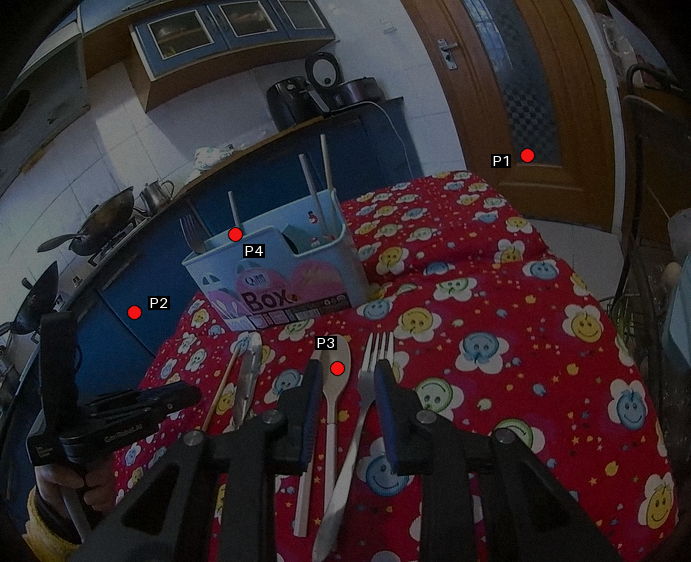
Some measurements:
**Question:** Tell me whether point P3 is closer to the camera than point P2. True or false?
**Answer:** True

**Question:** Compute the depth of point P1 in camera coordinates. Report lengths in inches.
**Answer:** 37.1 inches

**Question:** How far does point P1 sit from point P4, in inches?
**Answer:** 54.3 inches

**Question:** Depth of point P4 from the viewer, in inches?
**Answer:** 11.7 inches

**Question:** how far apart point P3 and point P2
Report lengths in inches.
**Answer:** 27.9 inches

